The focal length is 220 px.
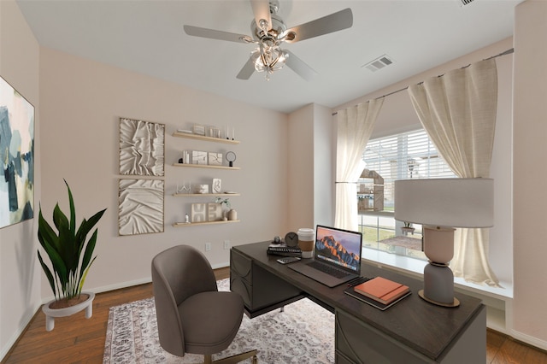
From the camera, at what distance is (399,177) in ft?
10.0

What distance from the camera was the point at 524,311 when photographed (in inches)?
70.5

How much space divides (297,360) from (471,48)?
332 centimetres

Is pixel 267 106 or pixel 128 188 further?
pixel 267 106

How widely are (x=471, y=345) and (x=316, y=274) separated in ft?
2.52

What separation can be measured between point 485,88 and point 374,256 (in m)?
2.22

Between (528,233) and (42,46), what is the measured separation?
4855 mm

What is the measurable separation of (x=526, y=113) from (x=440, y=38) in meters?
1.00

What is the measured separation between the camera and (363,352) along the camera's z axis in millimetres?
1006

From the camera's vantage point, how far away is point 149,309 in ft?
7.51

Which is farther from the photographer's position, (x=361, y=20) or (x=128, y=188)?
(x=128, y=188)

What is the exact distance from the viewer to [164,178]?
3033mm

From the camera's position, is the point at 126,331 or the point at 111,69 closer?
the point at 126,331

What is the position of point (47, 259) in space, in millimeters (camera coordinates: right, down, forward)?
(-2427, 830, 2406)

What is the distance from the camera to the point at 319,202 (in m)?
3.74

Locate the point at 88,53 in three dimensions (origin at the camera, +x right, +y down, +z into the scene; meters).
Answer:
(-2.03, -1.41, 2.46)

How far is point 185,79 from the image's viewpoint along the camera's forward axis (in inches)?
118

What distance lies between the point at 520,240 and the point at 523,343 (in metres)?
0.81

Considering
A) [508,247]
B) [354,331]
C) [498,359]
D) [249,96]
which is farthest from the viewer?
[249,96]

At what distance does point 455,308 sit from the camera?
1106 millimetres

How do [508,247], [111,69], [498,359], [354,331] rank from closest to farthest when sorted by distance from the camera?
[354,331], [498,359], [508,247], [111,69]

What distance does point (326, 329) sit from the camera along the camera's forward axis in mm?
1979

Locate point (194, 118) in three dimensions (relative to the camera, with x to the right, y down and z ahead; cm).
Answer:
(-116, -94, 330)
